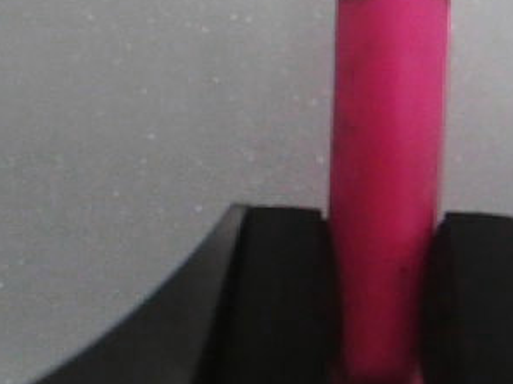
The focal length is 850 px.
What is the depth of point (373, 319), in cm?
10.9
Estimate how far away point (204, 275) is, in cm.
9.5
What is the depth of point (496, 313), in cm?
9.2
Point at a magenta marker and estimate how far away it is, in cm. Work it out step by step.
Position in the image: (391, 128)
Edges: (334, 242), (428, 246)
Size in pixels = √((428 − 334)² + (246 − 242)²) = 94 px
Actual size ≈ 1.2 cm
Depth = focal length × actual size / size in pixels = 850 × 1.2 / 94 = 10.9 cm
